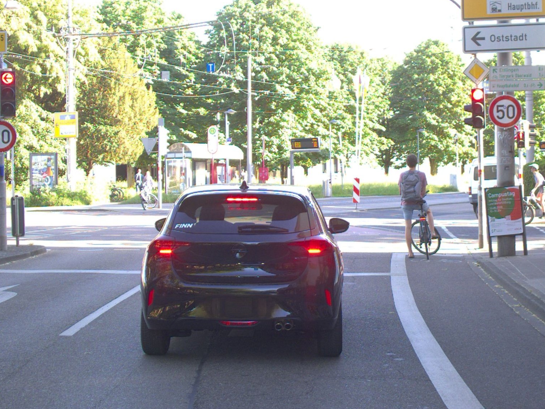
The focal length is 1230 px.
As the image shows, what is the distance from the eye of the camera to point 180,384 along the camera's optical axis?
916cm

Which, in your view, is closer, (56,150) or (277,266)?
(277,266)

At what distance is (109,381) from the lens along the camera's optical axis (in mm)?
9357

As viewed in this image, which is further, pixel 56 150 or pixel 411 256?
pixel 56 150

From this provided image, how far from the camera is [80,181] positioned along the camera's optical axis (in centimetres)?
6058

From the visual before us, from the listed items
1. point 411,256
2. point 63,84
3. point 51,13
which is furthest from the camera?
point 63,84

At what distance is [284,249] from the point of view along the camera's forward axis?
968cm

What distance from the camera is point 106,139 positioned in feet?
223

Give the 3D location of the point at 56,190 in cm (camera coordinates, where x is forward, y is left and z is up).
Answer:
(6046, 1053, 70)

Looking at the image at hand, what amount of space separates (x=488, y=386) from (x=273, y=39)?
2749 inches

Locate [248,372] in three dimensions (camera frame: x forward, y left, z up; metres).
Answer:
(9.76, 0.19, -1.32)

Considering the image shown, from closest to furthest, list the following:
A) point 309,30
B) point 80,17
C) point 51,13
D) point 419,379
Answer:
1. point 419,379
2. point 80,17
3. point 51,13
4. point 309,30

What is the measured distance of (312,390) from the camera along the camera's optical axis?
9155 mm

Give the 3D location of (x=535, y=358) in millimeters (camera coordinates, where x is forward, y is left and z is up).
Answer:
(10497, -2246, -1311)

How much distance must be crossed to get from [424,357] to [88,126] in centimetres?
5014

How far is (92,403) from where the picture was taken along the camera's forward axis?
845cm

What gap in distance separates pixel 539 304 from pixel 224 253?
17.7 ft

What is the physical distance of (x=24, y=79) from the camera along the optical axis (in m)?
63.7

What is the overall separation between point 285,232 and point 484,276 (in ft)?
30.2

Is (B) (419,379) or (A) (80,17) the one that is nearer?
(B) (419,379)

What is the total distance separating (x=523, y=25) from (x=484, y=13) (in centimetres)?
72

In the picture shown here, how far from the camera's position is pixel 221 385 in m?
9.32

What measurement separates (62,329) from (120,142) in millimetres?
56171
